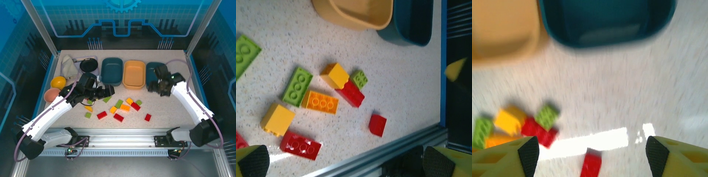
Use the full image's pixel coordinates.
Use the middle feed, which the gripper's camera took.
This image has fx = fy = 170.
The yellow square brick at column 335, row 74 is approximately 5cm in width.
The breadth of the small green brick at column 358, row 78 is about 4cm.
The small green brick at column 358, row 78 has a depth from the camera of 36cm.
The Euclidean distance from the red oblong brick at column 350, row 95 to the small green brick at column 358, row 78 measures 4cm.
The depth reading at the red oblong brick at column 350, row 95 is 35cm.
